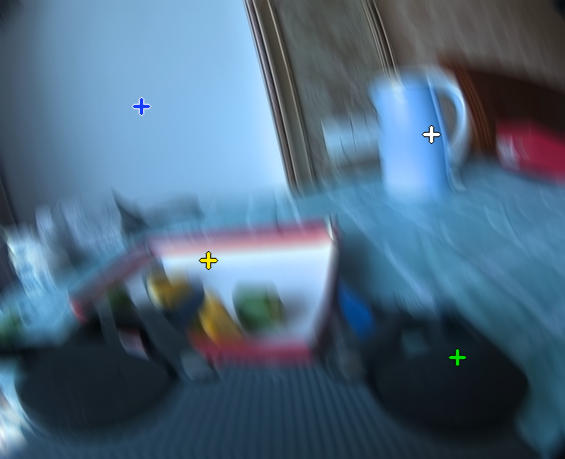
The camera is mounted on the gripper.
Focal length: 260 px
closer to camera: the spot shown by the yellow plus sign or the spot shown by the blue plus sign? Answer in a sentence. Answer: Looking at the spot shown by the yellow plus sign and the spot shown by the blue plus sign, what sits nearer the lens is the spot shown by the yellow plus sign.
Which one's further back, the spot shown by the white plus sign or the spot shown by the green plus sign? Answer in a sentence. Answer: Of the spot shown by the white plus sign and the spot shown by the green plus sign, the more distant from the viewpoint is the spot shown by the white plus sign.
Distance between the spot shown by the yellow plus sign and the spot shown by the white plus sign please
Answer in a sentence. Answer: The distance of the spot shown by the yellow plus sign from the spot shown by the white plus sign is about 45.5 cm.
